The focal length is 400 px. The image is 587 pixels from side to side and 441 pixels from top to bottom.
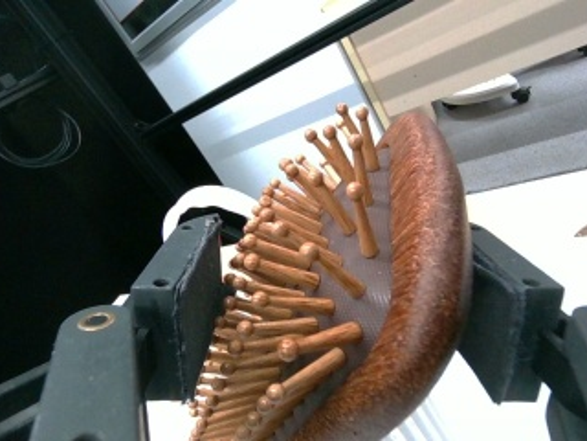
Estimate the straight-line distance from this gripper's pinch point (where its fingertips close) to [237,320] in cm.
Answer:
3.3

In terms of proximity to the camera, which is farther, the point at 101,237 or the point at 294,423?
the point at 101,237

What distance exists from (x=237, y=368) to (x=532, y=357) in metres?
0.062

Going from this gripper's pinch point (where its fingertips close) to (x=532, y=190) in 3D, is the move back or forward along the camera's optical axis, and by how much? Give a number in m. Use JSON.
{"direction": "forward", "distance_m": 0.212}

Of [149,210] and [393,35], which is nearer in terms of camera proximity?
[393,35]

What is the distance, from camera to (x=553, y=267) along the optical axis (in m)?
0.235

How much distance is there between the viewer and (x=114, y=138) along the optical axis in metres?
1.407

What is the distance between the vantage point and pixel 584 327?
0.225 ft

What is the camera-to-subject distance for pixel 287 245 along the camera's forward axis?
0.105 m

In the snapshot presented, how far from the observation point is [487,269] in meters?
0.085

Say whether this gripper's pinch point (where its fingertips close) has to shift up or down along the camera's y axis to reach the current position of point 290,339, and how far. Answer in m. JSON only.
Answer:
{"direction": "down", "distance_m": 0.019}

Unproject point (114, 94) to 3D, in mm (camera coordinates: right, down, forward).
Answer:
(-609, -428, 1347)

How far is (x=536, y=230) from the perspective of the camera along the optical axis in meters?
0.288

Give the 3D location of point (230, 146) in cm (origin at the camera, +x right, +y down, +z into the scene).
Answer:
(-25.9, -30.4, 163.0)

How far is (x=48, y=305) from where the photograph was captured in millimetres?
1254

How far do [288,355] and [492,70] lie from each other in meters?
1.304

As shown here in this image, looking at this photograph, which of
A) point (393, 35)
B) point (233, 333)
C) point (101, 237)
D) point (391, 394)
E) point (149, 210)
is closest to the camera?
point (391, 394)

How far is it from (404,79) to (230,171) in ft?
2.647

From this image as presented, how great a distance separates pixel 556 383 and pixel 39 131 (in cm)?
153.3

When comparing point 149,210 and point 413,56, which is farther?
point 149,210

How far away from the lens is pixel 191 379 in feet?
0.263

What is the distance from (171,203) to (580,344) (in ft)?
5.038

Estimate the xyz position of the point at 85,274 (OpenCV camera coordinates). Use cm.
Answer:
(-71.4, 18.5, 135.6)

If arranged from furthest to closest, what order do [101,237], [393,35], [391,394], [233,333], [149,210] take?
[149,210] → [101,237] → [393,35] → [233,333] → [391,394]

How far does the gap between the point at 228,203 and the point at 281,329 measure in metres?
0.084

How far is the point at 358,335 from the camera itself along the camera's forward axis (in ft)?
0.274

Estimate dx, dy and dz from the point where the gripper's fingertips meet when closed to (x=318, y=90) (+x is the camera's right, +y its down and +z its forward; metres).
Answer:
(0.075, -0.443, 1.233)
